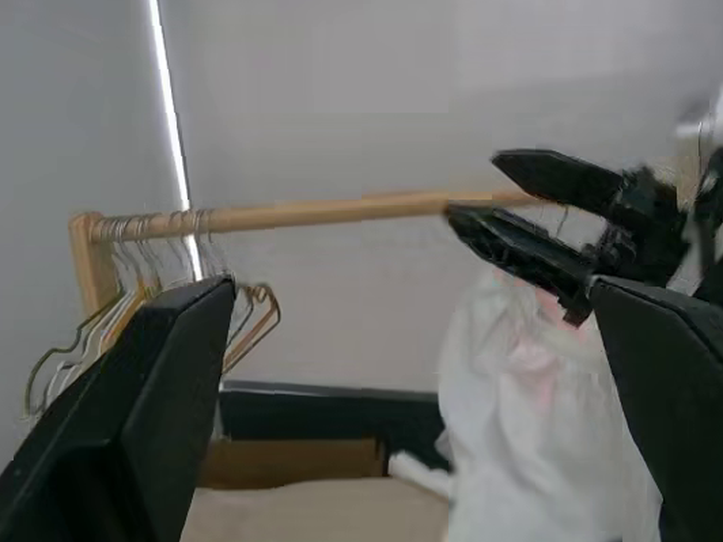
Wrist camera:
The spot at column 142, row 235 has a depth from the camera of 0.60 m.
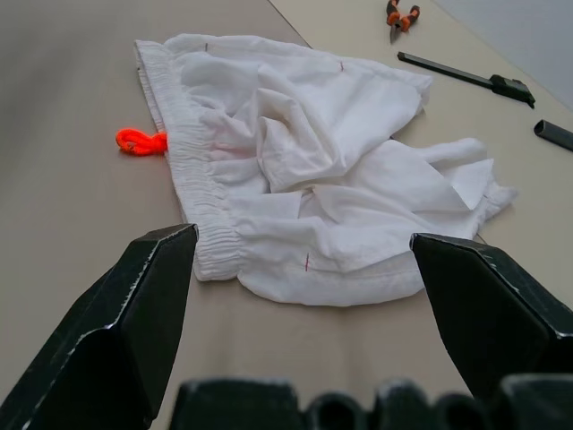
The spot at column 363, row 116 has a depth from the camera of 0.34 m.
